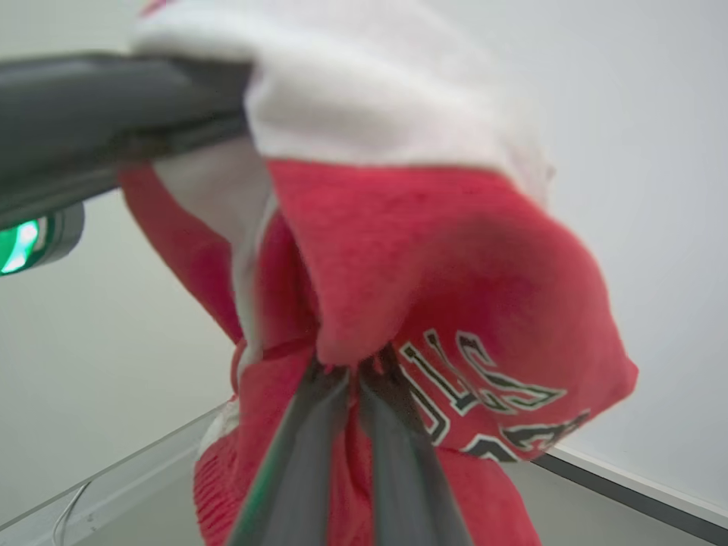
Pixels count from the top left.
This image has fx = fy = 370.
Query: What distance separates pixel [588, 87] from the camera in millimeters? A rough figure will do.
Result: 547
Query: In this image, is pixel [539, 503] over 1000 millimeters away from the camera?
Result: nope
Query: How far away from the viewer does pixel [713, 480] sit in millimeters? A rough figure will do.
Result: 537
